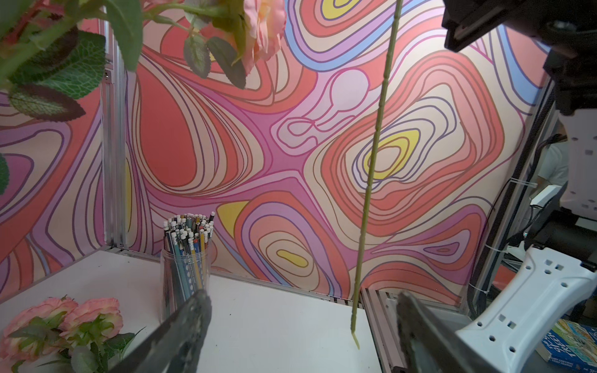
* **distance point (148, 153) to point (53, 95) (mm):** 525
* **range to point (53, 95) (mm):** 119
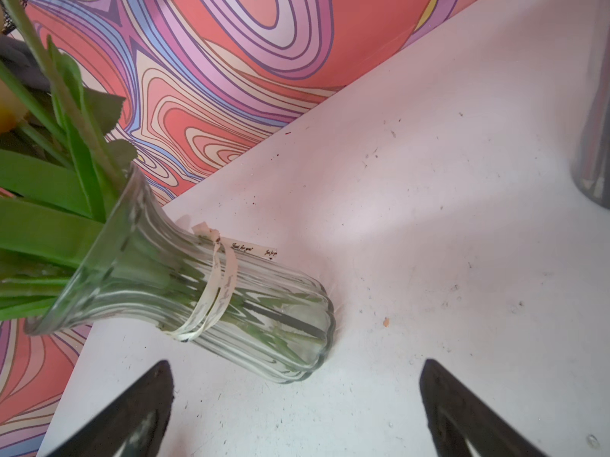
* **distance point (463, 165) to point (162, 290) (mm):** 287
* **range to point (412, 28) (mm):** 414
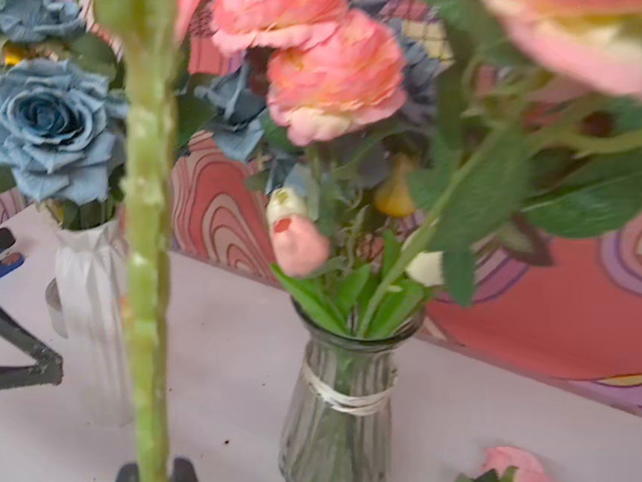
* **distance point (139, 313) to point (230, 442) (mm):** 519
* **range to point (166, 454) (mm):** 82
